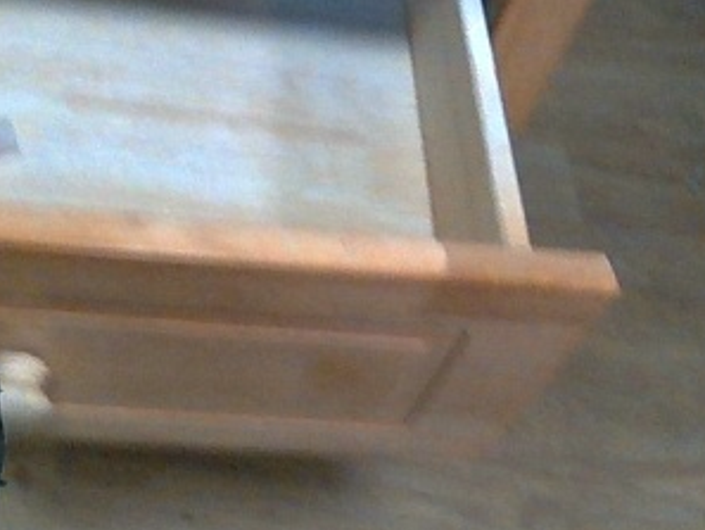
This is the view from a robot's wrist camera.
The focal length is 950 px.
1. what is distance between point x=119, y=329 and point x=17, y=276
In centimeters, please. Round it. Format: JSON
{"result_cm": 4}
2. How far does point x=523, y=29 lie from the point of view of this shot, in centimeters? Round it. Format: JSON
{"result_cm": 43}
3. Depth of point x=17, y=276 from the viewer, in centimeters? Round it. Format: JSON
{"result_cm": 27}
